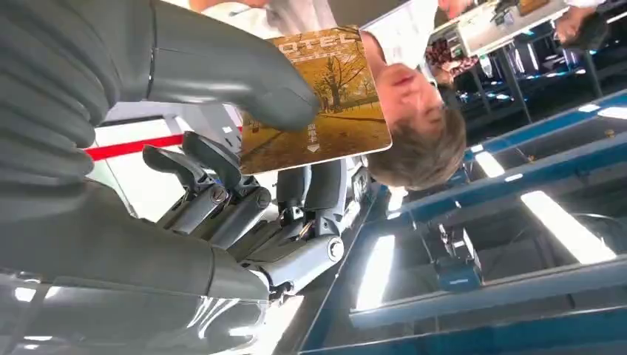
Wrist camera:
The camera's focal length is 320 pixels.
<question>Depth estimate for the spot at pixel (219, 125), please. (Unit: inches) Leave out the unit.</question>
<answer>61.1</answer>
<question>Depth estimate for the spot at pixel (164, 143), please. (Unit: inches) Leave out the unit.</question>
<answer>55.9</answer>
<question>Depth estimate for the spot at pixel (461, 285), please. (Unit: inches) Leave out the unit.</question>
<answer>89.0</answer>
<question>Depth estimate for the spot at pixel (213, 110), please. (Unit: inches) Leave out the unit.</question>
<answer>61.5</answer>
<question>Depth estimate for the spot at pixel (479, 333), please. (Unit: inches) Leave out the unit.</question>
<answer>87.2</answer>
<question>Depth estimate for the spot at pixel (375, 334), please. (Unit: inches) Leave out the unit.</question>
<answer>111.6</answer>
